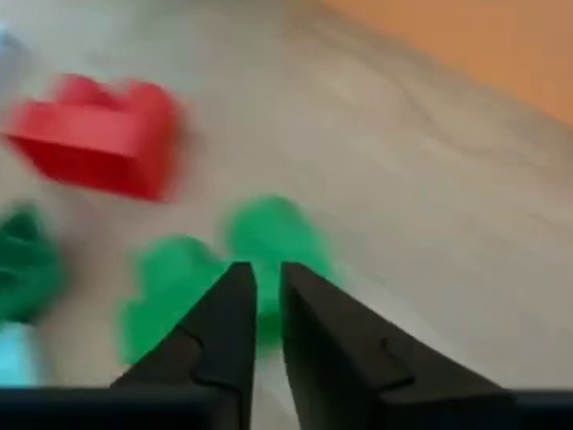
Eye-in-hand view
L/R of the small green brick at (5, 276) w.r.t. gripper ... left
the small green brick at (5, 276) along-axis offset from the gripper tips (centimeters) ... 6
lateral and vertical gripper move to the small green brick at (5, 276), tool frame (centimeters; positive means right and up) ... -8, -4
